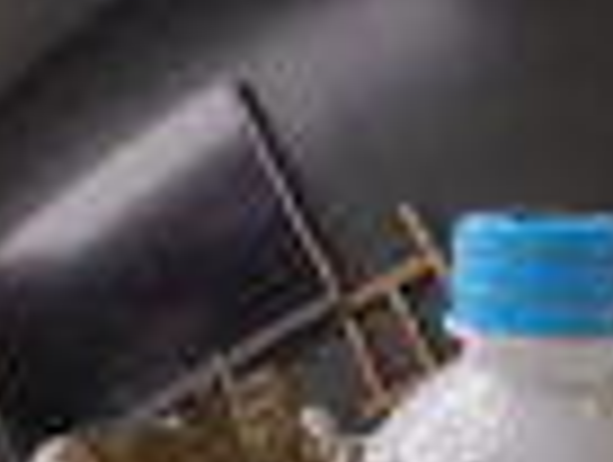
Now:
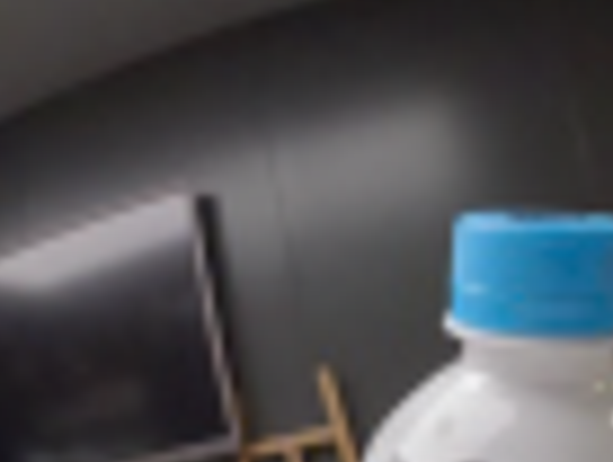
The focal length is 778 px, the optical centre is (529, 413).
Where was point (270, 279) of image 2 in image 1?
[327, 141]
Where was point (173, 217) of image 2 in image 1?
[218, 109]
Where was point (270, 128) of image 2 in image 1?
[288, 4]
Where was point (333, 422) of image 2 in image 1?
[425, 252]
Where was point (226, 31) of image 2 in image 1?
out of view
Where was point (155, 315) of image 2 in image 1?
[225, 203]
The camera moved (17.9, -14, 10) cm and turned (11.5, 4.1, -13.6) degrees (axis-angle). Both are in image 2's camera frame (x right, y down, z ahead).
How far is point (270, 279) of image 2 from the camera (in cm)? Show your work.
Match in image 1: (327, 141)
Lens distortion: too large to triangulate
Depth ≈ 245.8 cm
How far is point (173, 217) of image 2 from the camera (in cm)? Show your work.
Match in image 1: (218, 109)
Lens distortion: too large to triangulate
Depth ≈ 235.7 cm
